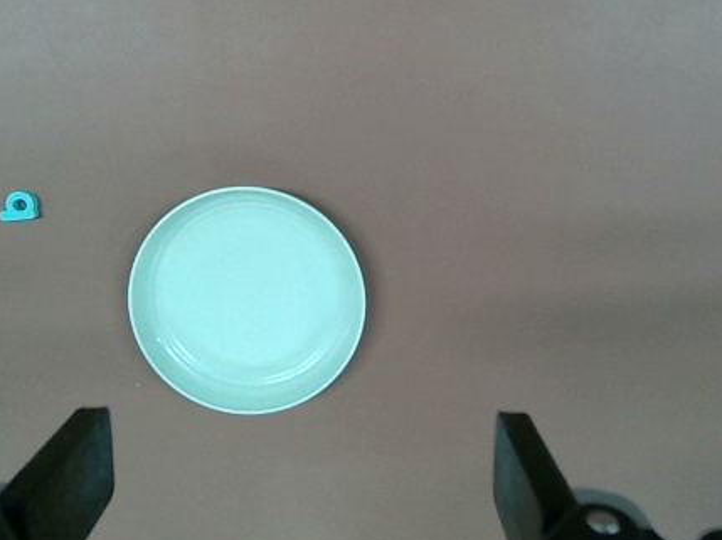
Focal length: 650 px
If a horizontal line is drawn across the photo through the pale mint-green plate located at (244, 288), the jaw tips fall below it.
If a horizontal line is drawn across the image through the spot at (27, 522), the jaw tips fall above it.
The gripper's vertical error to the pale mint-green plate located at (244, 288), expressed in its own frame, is 0.072 meters down.
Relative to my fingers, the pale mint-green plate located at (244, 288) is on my left.
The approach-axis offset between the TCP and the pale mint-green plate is 0.396 meters.
